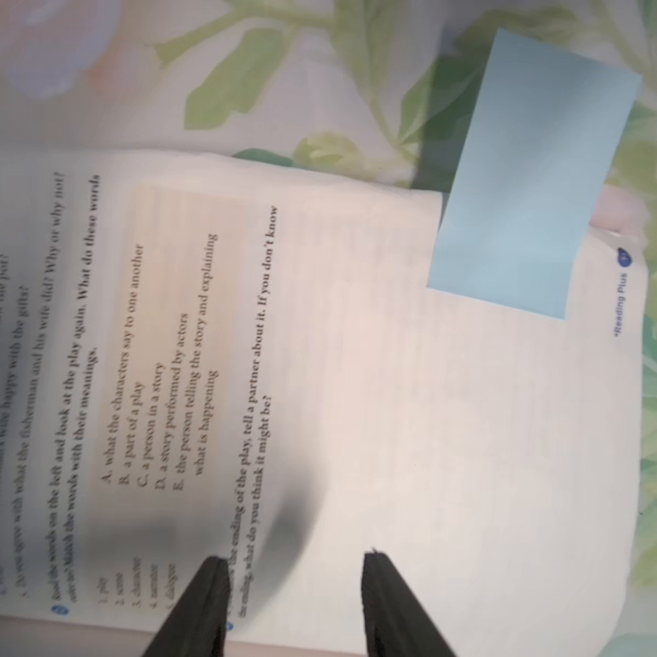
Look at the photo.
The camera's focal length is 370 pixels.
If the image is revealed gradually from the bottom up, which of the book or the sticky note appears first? The book.
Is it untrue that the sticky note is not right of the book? Yes.
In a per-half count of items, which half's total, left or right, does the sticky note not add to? Left.
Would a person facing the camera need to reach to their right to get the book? Yes.
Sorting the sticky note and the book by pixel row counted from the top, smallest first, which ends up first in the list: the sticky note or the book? The sticky note.
